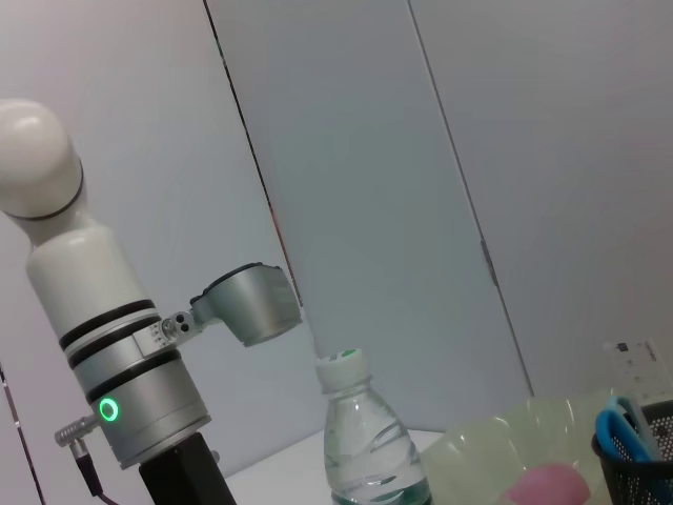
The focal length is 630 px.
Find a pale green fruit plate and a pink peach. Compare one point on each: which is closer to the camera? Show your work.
Pale green fruit plate: at (483, 447), depth ≈ 56.2 cm
Pink peach: at (548, 486), depth ≈ 43.3 cm
Compare the depths: 43.3 < 56.2
Answer: pink peach
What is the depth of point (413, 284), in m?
0.73
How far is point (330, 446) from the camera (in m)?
0.39
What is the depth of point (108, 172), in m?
0.84
